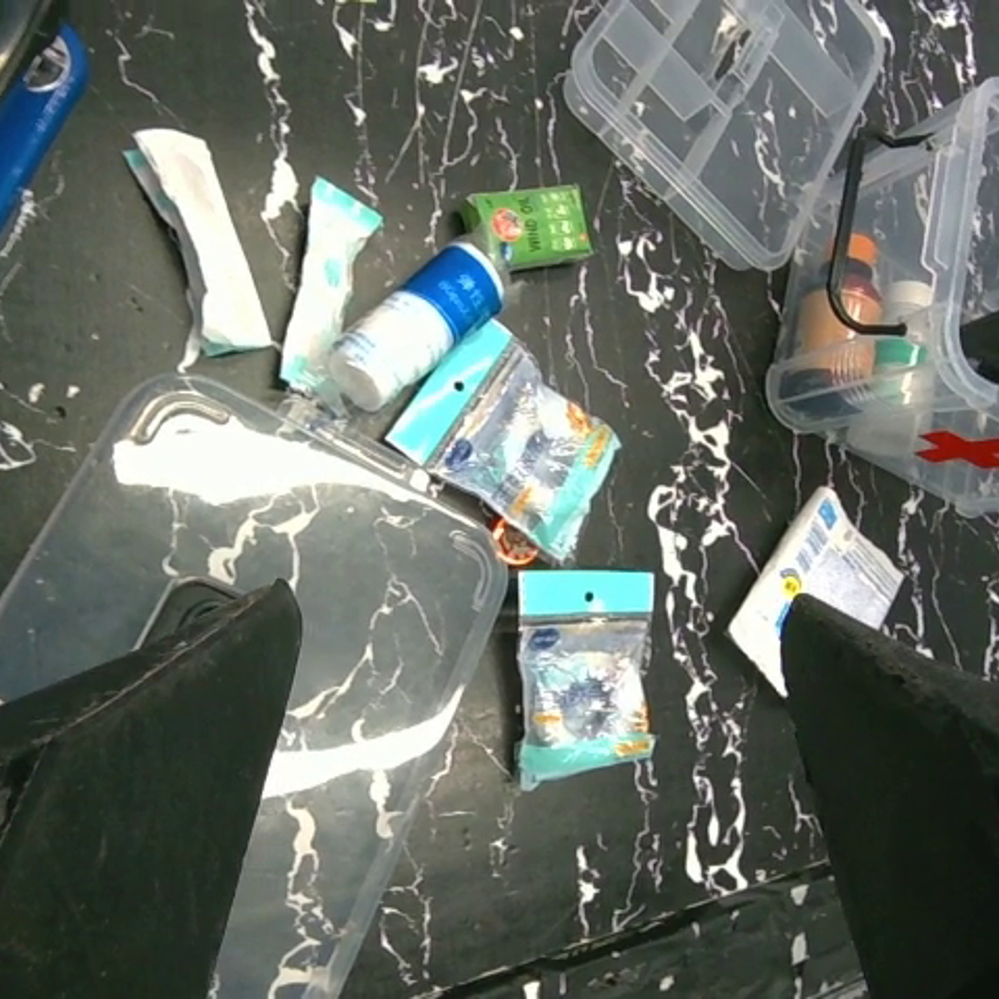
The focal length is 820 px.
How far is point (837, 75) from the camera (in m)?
0.493
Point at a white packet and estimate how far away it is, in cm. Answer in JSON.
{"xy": [340, 223], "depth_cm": 34.1}
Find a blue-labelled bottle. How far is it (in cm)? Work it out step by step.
Position in the image: (396, 344)
Edges: (393, 293), (444, 353)
Size in the image = √((444 − 393)² + (353 − 293)²) = 79 px
True size ≈ 3.1 cm
Depth = focal length × true size / size in the image = 820 × 3.1 / 79 = 32.2 cm
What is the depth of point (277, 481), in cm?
33.0
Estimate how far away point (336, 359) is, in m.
0.316
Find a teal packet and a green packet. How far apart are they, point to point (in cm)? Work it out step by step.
Teal packet: at (585, 623), depth ≈ 37.9 cm
Green packet: at (540, 227), depth ≈ 37.5 cm
Difference in the image plane ≈ 18.4 cm
Depth difference = 37.9 − 37.5 = 0.4 cm
Straight-line distance = √(difference in the image plane² + depth difference²) = √(18.4² + 0.4²) = 18.4 cm
